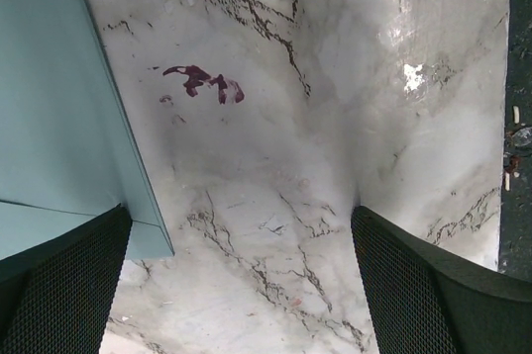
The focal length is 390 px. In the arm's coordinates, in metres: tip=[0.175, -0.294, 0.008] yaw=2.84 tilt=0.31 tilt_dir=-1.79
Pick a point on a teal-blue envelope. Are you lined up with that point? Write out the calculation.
Teal-blue envelope: pixel (39, 155)
Going straight down, the gripper lands at: (239, 212)
Offset right in the image ≈ -0.070 m
Offset up in the image ≈ 0.026 m
Image right, in the arm's axes = (cos(yaw), sin(yaw)) = (cos(2.84), sin(2.84)) = (-0.955, 0.297)
Image up, in the arm's axes = (-sin(yaw), cos(yaw)) = (-0.297, -0.955)
Move = offset right · image right + offset up · image up = -0.070 · (-0.955, 0.297) + 0.026 · (-0.297, -0.955) = (0.059, -0.046) m
Goal = tip + move = (0.175, -0.294) + (0.059, -0.046) = (0.234, -0.340) m
Length of the move = √(0.059² + (-0.046)²) = 0.075 m
Lined up (within 0.02 m)? 0.075 ≥ 0.02, so no
